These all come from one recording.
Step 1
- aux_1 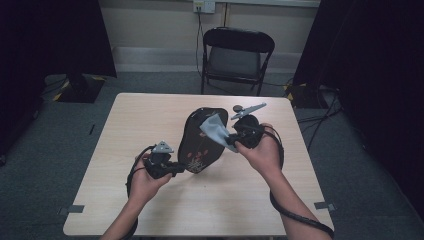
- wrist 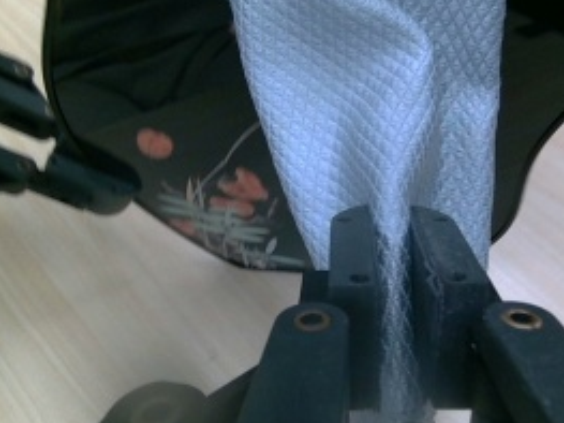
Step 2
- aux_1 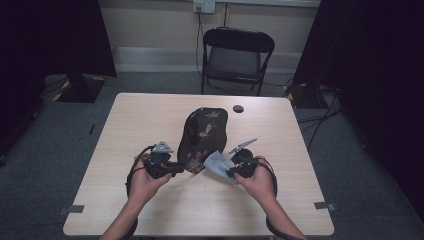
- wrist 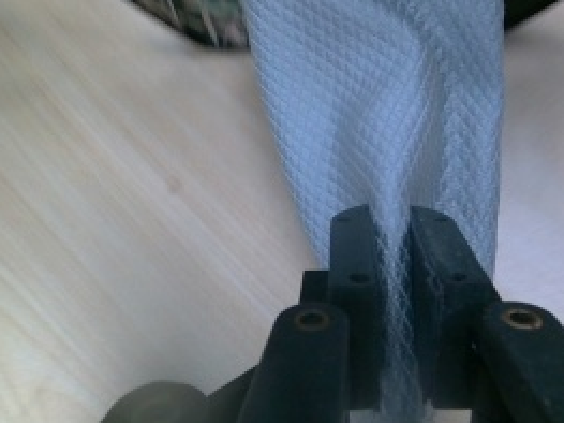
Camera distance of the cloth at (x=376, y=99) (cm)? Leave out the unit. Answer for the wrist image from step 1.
9.8
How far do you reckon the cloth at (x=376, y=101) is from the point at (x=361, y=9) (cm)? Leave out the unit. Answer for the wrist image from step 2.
2.1
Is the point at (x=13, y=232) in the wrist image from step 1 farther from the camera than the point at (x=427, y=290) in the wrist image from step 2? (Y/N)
Y.
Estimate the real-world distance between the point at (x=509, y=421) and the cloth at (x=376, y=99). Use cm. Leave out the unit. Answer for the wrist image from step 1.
6.6
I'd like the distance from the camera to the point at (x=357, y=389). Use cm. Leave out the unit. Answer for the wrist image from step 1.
7.8
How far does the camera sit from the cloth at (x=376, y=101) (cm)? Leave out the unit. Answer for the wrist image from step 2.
9.7
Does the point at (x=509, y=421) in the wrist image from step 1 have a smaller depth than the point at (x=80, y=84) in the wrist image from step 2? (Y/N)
Y.
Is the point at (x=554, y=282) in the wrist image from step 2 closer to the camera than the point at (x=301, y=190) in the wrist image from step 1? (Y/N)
N.
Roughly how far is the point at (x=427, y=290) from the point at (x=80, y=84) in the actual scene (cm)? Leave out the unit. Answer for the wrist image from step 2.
17.1
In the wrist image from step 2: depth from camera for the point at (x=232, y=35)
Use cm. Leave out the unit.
17.6
